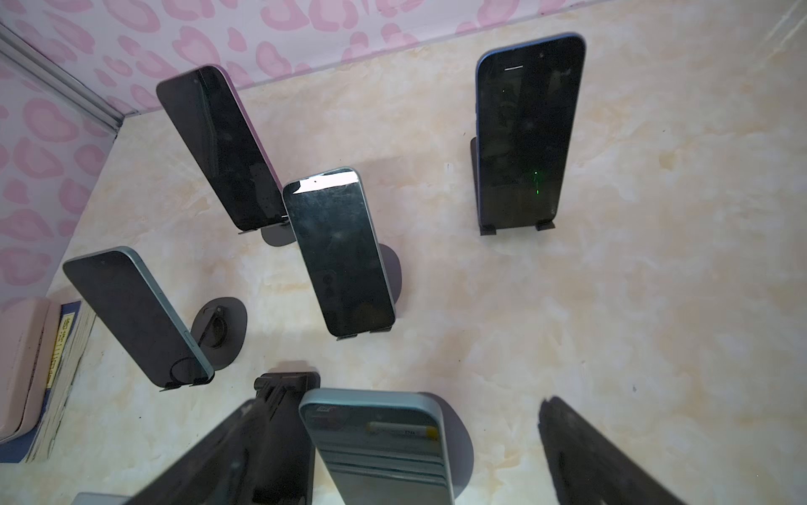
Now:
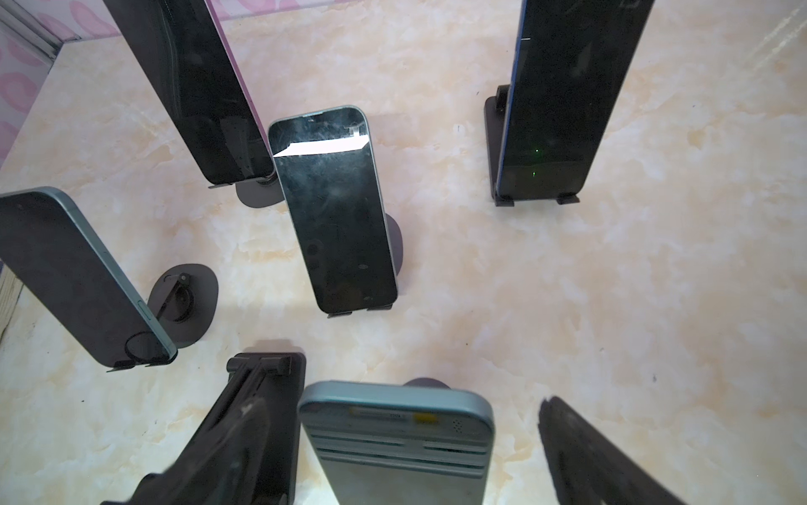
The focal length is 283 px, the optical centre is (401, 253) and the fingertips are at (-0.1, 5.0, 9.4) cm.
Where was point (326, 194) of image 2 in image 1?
[330, 237]
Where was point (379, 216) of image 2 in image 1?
[374, 252]
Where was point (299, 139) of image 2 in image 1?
[306, 195]
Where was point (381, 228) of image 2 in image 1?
[376, 262]
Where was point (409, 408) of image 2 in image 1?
[376, 408]
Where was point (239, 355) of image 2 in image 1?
[264, 375]
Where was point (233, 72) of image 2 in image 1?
[255, 144]
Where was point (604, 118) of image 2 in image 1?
[562, 157]
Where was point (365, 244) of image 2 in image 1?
[364, 276]
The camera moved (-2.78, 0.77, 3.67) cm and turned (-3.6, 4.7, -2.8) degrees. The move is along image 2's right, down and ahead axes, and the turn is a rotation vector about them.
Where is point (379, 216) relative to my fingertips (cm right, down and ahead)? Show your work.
In image 1: (374, 252)
Lens distortion: small
Without the rotation = (374, 252) rotated by (3.6, -4.7, 2.8) degrees = (351, 232)
Parallax in x = 351 - 379 = -28 px
Pixels from centre = 351 - 401 = -50 px
Depth = (focal length * move right - pixels from centre * move ahead) / parallax = (283 * (-2.78) - (-50) * 3.67) / (-28) = (-786.74 - (-183.5)) / (-28) = -603.24 / (-28) = 21.5 cm
Right of the camera ≈ -1.6 cm
Down from the camera ≈ -2.6 cm
Offset = (right, down, depth) - fingertips = (-1.6, -2.6, 21.5) - (-0.1, 5.0, 9.4) = (-1.5, -7.6, 12.1) cm
If I closed now, would that point be between the fingertips? no
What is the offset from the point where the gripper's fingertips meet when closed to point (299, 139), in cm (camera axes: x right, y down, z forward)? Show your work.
In image 1: (306, 195)
Lens distortion: small, but non-square pixels can throw off triangulation
Estimated depth ≈ 19.5 cm
Right of the camera ≈ -7.0 cm
Down from the camera ≈ -7.3 cm
Offset = (right, down, depth) - fingertips = (-7.0, -7.3, 19.5) - (-0.1, 5.0, 9.4) = (-6.9, -12.3, 10.1) cm
If I closed now, would that point be between the fingertips? no
